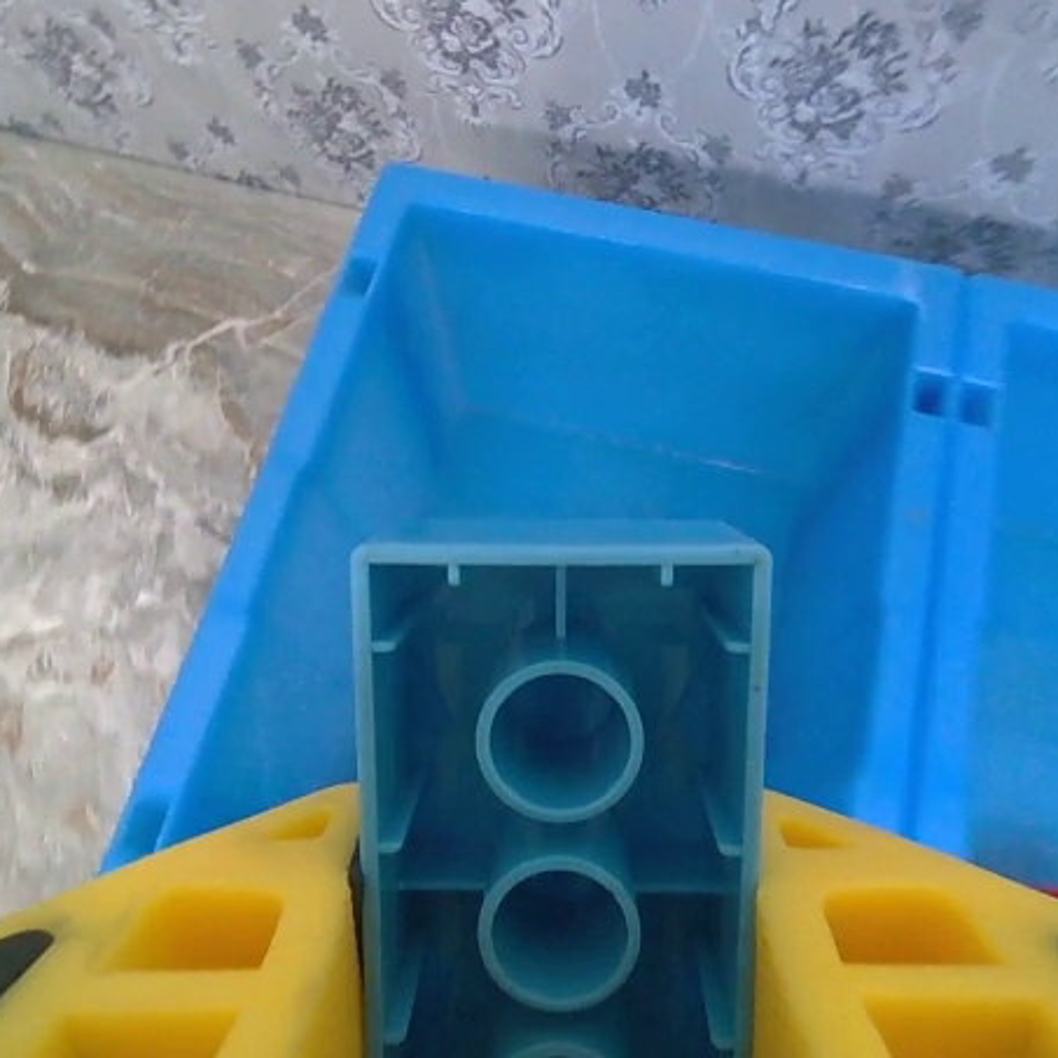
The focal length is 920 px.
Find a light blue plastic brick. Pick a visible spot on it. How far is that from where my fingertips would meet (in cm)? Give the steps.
Where the fingertips would meet: pixel (554, 843), depth: about 9.3 cm
Light blue plastic brick: pixel (559, 928), depth: about 8.1 cm
Ahead = object depth - fingertip depth = 8.1 - 9.3 = -1.2 cm
Right of the fingertips: about 0.0 cm
Down from the fingertips: about 0.3 cm
Distance = sqrt(ahead^2 + right^2 + down^2) = sqrt((-1.2)^2 + 0.0^2 + 0.3^2) = 1.2 cm
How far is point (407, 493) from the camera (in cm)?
29.3
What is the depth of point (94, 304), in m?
0.363
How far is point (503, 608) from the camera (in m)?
0.083
